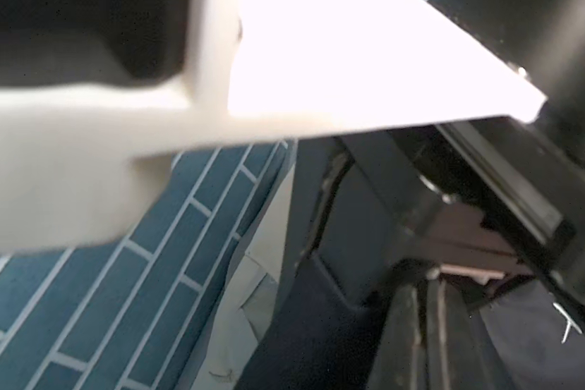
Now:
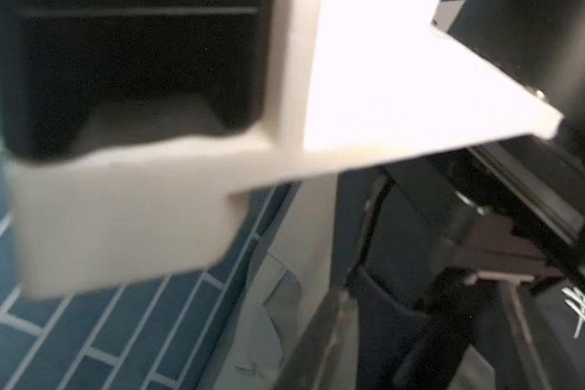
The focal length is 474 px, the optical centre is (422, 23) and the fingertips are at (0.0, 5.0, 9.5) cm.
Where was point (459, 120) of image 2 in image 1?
[426, 95]
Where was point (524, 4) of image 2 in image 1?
out of view
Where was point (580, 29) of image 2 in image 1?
[573, 4]
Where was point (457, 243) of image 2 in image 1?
[418, 233]
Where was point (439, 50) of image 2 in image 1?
[410, 14]
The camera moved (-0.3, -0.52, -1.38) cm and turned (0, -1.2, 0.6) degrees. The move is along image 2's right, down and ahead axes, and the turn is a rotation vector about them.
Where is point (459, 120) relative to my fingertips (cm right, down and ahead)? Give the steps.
Same point in image 1: (426, 95)
Lens distortion: small, but non-square pixels can throw off triangulation
Estimated depth ≈ 8.5 cm
Right of the camera = (x - centre x) · depth / focal length = (459 - 422) · 8.5 / 474 = 0.7 cm
Down from the camera = (y - centre y) · depth / focal length = (120 - 23) · 8.5 / 474 = 1.7 cm
Offset = (right, down, depth) - fingertips = (0.7, 1.7, 8.5) - (0.0, 5.0, 9.5) = (0.7, -3.3, -1.0) cm
Between the fingers? no
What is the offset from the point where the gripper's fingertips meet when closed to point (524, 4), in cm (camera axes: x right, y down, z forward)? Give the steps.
Same point in image 1: out of view, so can't triangulate
Estimated depth ≈ 11.2 cm
Right of the camera = (x - centre x) · depth / focal length = (524 - 422) · 11.2 / 474 = 2.4 cm
Down from the camera = (y - centre y) · depth / focal length = (4 - 23) · 11.2 / 474 = -0.4 cm
Offset = (right, down, depth) - fingertips = (2.4, -0.4, 11.2) - (0.0, 5.0, 9.5) = (2.4, -5.4, 1.7) cm
Between the fingers? no
